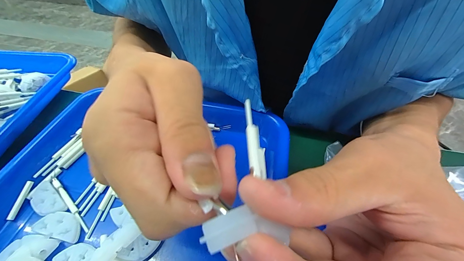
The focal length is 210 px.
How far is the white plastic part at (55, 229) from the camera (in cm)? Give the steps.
Edges: (33, 224), (78, 238)
Real size ≈ 4.0 cm
Apparent size = sqrt((78 - 33)^2 + (238 - 224)^2) = 47 px
Distance = focal length * real size / apparent size = 210 * 4.0 / 47 = 17.9 cm
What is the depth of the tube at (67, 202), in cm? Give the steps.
Edges: (52, 178), (88, 231)
Real size ≈ 5.8 cm
Apparent size = sqrt((88 - 52)^2 + (231 - 178)^2) = 64 px
Distance = focal length * real size / apparent size = 210 * 5.8 / 64 = 19.0 cm
